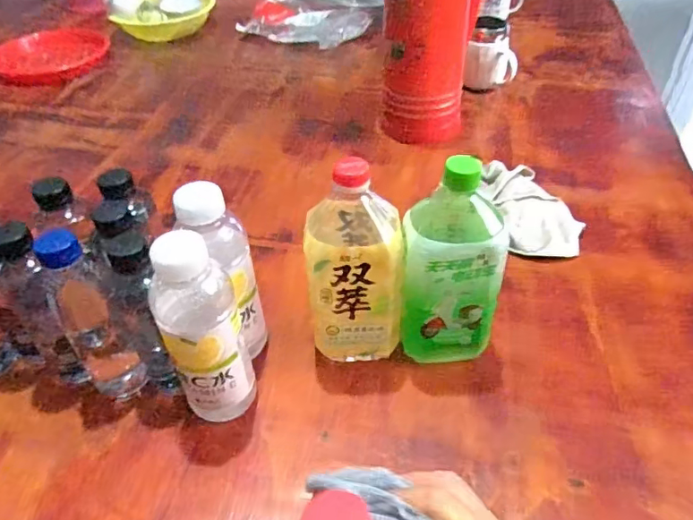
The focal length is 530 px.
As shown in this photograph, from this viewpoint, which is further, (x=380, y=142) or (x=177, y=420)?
(x=380, y=142)

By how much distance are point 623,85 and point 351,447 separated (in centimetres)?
88.7

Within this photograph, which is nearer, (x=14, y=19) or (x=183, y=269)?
(x=183, y=269)

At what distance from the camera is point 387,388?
1.760ft

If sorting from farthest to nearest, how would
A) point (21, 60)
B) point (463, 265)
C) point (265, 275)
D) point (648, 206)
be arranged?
point (21, 60) → point (648, 206) → point (265, 275) → point (463, 265)

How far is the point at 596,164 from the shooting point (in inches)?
32.15

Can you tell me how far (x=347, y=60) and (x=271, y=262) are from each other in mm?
647

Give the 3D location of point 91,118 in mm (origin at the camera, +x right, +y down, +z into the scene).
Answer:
(-485, -269, 1023)

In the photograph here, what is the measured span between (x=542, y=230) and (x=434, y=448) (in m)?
0.324

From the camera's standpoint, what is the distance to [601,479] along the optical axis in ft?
1.486

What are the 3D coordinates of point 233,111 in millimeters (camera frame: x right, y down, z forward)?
(-211, -276, 995)

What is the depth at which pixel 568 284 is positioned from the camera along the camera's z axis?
0.617 metres

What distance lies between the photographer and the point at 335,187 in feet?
1.464

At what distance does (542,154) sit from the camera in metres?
0.841

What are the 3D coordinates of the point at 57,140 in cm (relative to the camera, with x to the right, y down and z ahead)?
(-51.3, -21.1, 95.6)

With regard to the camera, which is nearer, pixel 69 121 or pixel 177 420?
pixel 177 420

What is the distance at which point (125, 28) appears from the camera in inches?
49.59

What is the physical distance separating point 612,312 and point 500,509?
26.0cm

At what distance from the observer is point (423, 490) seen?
0.265m

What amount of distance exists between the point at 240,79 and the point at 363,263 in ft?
2.575

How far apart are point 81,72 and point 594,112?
3.465 ft

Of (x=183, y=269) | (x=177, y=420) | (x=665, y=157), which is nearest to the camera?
(x=183, y=269)

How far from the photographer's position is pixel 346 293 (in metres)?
0.479
